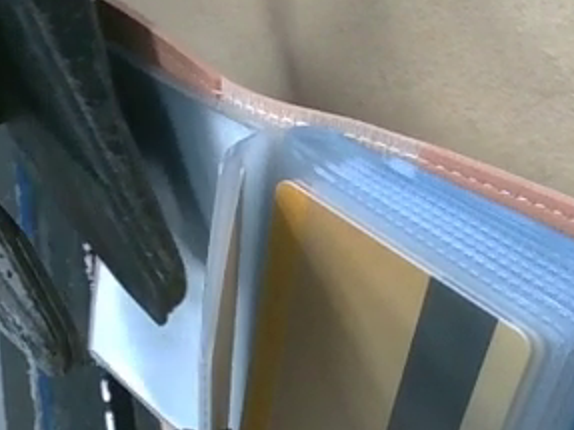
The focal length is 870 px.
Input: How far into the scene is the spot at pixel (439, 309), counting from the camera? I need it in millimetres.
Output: Estimated at 131 mm.
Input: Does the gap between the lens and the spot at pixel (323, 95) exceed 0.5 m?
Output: no
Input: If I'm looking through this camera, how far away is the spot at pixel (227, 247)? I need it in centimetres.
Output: Around 15.2 cm.
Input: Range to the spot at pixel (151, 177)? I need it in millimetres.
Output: Estimated at 189 mm.
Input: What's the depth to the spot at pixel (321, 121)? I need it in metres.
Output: About 0.150 m.
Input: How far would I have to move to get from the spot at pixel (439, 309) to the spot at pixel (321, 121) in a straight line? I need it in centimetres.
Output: The distance is about 3.9 cm.
